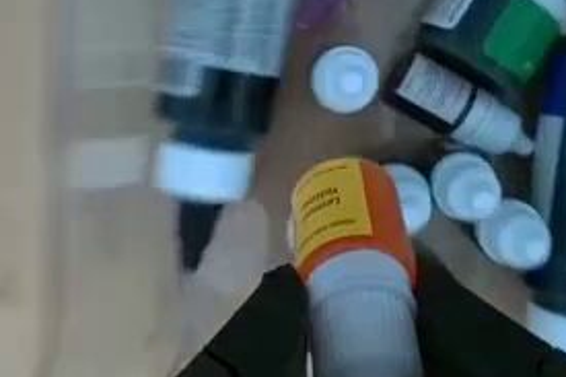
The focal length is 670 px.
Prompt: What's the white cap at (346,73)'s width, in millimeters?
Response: ~18 mm

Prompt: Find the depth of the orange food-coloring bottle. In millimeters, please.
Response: ~99 mm

